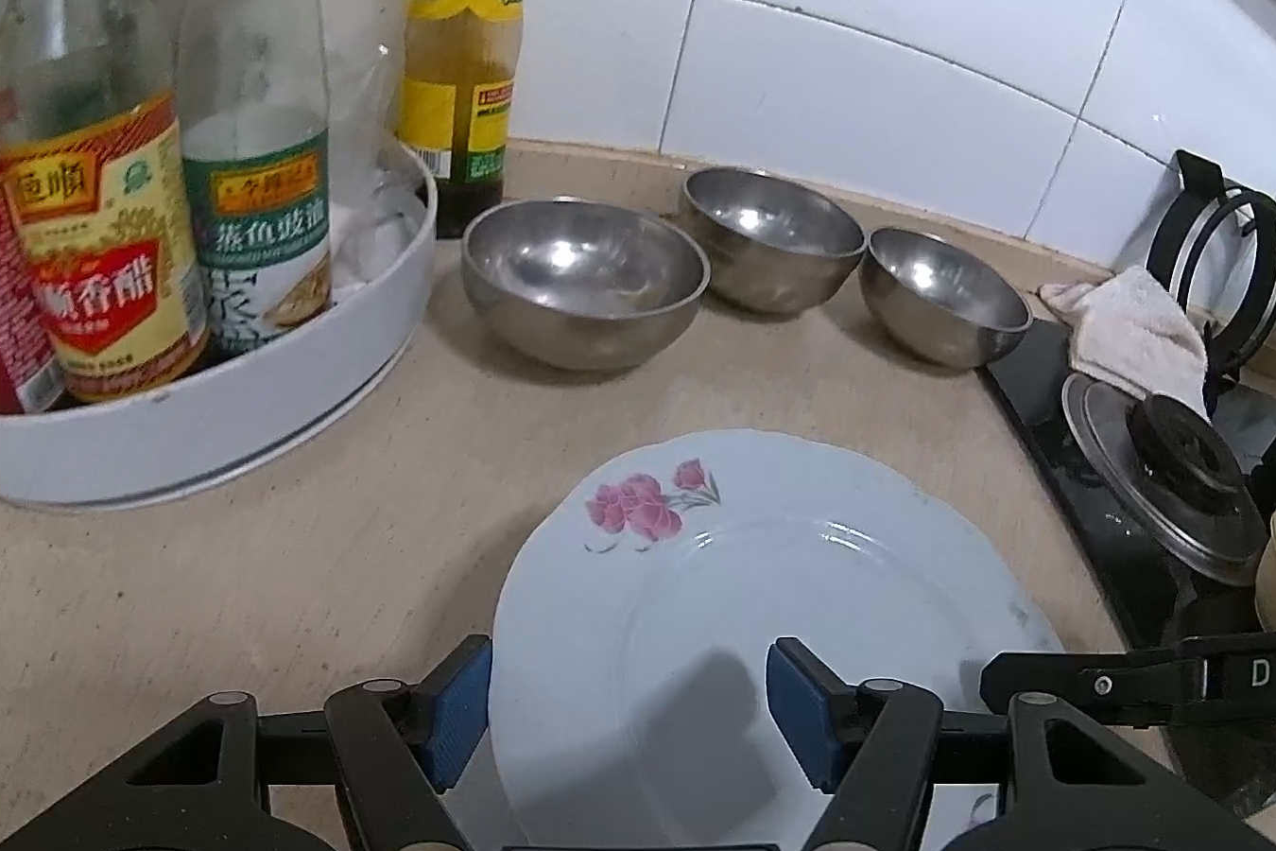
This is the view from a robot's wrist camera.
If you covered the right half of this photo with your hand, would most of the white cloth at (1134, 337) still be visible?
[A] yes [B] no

[B] no

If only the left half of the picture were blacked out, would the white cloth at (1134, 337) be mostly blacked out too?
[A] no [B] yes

[A] no

